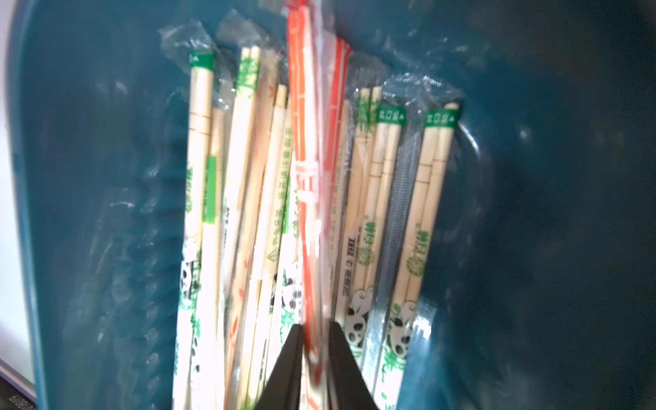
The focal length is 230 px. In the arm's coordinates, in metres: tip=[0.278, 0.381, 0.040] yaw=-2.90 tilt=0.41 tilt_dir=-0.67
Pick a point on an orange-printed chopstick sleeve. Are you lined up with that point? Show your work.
Orange-printed chopstick sleeve: at (307, 160)
Spot straight below the gripper: (321, 335)
Offset right in the image ≈ -0.004 m
Offset up in the image ≈ 0.066 m
Image right, in the arm's axes = (cos(yaw), sin(yaw)) = (cos(-2.90), sin(-2.90)) = (-0.971, -0.239)
Image up, in the arm's axes = (-sin(yaw), cos(yaw)) = (0.239, -0.971)
Move = offset right * image right + offset up * image up = -0.004 * (-0.971, -0.239) + 0.066 * (0.239, -0.971) = (0.020, -0.063) m
New position = tip + move = (0.278, 0.381) + (0.020, -0.063) = (0.298, 0.318) m
Distance to move = sqrt(0.020^2 + (-0.063)^2) = 0.066 m
Lined up (within 0.02 m)? 0.066 >= 0.02, so no
